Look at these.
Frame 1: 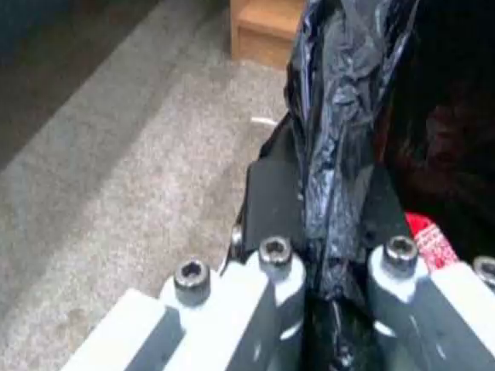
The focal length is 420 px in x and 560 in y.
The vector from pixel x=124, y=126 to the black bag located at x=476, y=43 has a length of 60 centimetres.
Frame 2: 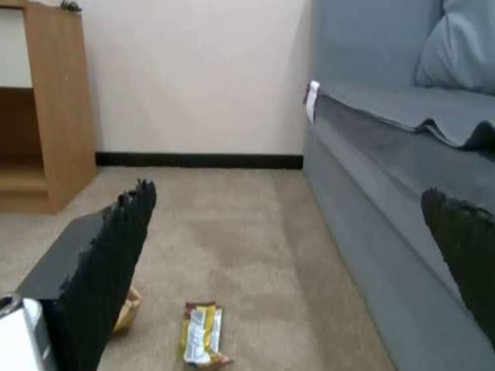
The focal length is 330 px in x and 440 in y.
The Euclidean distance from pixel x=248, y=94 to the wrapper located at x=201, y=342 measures 90 centimetres.
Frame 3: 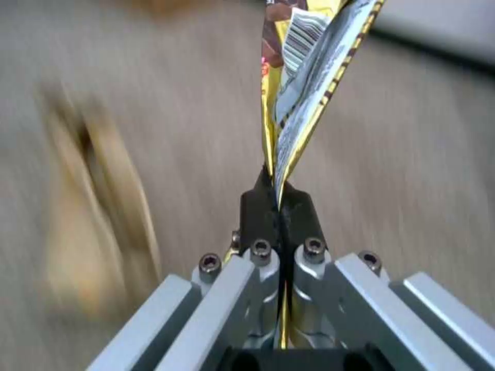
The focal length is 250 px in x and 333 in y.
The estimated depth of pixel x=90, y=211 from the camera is 23 centimetres.
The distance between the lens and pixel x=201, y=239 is 29 centimetres.
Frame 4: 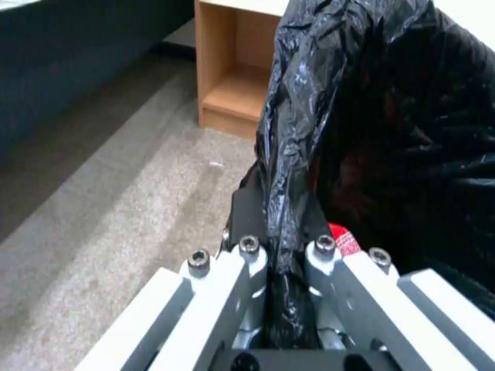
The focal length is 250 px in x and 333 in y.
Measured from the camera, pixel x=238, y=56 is 97 centimetres away.
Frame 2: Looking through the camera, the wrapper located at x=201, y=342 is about 56 centimetres away.
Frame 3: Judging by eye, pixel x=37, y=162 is 32 centimetres from the camera.
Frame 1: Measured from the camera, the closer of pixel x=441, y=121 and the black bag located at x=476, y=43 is the black bag located at x=476, y=43.
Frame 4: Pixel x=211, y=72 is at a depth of 78 centimetres.
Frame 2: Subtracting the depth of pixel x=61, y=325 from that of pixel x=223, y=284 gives 66 centimetres.
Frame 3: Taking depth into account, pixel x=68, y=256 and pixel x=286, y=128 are 21 centimetres apart.
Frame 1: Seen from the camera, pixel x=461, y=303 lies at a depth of 7 centimetres.
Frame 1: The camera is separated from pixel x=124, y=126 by 69 centimetres.
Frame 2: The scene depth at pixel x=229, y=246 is 87 centimetres.
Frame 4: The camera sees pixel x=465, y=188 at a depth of 18 centimetres.
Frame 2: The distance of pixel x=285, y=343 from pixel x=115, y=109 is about 104 centimetres.
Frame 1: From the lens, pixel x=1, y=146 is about 67 centimetres away.
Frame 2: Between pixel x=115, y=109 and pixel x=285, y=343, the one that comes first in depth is pixel x=285, y=343.
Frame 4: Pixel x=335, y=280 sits 8 centimetres from the camera.
